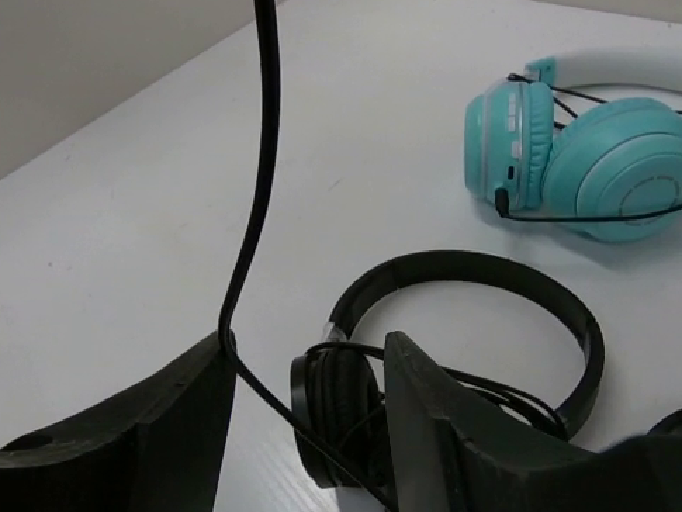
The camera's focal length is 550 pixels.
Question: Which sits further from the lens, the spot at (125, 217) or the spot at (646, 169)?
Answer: spot at (125, 217)

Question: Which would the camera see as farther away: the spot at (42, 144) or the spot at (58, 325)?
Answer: spot at (42, 144)

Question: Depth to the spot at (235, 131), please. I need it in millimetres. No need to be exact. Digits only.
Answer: 555

